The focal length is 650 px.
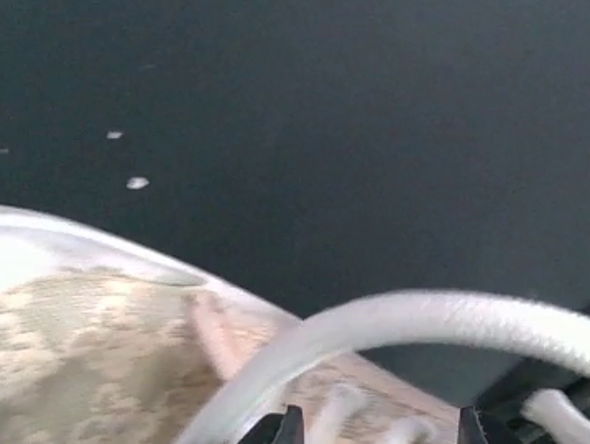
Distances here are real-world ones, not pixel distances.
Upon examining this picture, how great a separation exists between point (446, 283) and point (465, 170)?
0.062 metres

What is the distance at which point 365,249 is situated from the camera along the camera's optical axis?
231 mm

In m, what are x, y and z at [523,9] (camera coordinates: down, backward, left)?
(-0.129, -0.376, -0.138)

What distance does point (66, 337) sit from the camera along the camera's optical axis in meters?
0.128

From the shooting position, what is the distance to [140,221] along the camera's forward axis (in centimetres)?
19.7

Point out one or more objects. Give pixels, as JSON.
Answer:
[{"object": "taut lace strand", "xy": [426, 321]}]

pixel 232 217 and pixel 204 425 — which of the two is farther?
pixel 232 217

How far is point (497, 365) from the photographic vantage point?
233 mm

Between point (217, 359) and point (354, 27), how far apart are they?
0.198 m

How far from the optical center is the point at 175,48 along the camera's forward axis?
23.5 centimetres

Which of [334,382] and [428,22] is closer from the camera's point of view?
[334,382]

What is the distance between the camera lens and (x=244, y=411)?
0.107 metres

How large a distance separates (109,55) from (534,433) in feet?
0.592

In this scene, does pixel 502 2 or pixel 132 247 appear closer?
pixel 132 247

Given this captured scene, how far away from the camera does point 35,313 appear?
0.125 metres

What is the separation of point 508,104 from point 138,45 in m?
0.186

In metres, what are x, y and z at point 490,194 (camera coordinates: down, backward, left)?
(-0.012, -0.278, -0.087)

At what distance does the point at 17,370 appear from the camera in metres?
0.120
